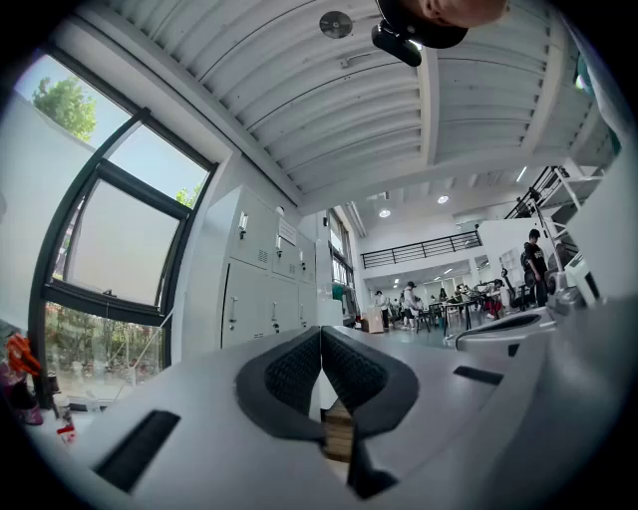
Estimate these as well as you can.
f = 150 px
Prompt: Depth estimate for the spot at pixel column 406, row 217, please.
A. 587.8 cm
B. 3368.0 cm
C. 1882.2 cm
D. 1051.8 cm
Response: A

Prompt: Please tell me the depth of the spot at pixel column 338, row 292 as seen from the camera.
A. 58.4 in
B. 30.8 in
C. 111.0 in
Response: C

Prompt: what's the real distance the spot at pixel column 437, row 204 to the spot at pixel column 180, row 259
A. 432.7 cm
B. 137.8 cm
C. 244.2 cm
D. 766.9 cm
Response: D

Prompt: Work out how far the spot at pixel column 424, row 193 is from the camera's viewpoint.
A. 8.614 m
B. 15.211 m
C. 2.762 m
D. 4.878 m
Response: D

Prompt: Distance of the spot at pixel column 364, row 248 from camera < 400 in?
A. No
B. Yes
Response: B

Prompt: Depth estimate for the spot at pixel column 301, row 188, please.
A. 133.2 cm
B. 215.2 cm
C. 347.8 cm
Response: B

